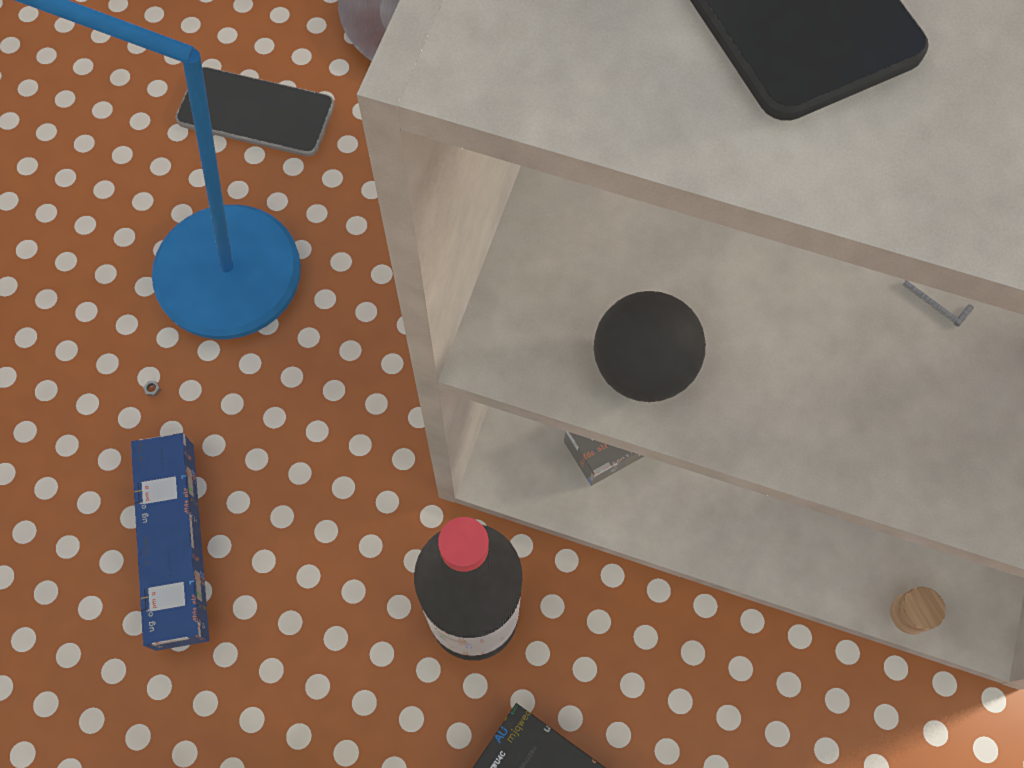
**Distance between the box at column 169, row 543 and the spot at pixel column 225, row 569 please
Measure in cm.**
About 5.7 centimeters.

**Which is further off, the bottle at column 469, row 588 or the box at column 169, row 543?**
The box is farther.

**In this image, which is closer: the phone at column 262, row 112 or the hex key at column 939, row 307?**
The hex key is closer.

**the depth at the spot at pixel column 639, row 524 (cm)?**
94.3 centimeters or so.

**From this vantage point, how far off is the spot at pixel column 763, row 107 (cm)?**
Around 39.9 centimeters.

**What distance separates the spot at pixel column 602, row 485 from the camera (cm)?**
95.5 centimeters, roughly.

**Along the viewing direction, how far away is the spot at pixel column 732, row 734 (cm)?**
89.8 centimeters, roughly.

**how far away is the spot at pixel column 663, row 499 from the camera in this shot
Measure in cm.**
It's about 95.1 centimeters away.

